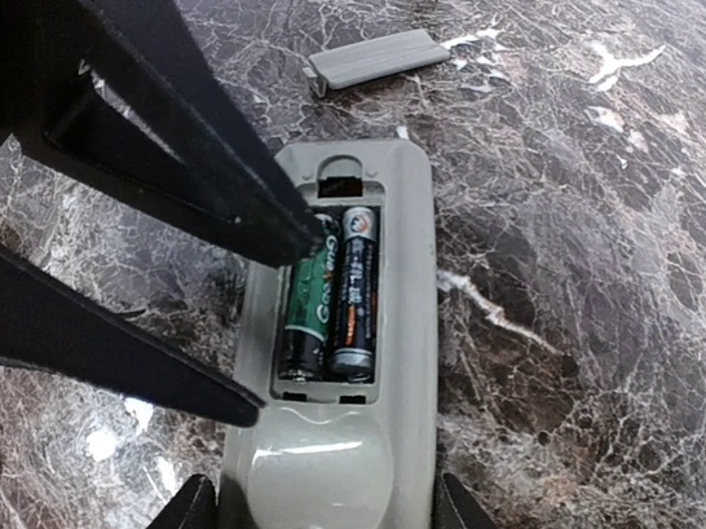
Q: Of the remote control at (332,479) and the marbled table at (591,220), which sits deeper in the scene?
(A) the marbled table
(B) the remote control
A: A
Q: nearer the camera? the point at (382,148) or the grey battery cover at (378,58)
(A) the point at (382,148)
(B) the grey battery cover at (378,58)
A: A
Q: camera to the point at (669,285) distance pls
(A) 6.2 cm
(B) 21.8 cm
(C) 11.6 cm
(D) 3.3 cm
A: C
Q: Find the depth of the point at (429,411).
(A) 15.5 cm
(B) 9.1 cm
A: B
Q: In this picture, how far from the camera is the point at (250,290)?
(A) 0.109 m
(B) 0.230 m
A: A
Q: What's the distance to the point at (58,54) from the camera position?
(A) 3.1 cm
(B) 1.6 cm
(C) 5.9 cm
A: C
